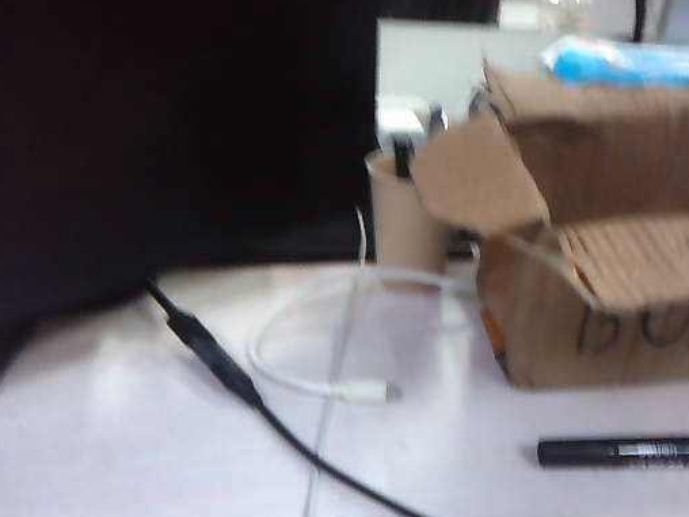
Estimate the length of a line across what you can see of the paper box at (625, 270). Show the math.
True size ~ 18.8 cm
Edges: (625, 88), (625, 381)
Size in pixels = 381 - 88 = 293 px
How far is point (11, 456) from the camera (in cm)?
31.1
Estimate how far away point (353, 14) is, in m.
0.396
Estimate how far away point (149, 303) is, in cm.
44.4
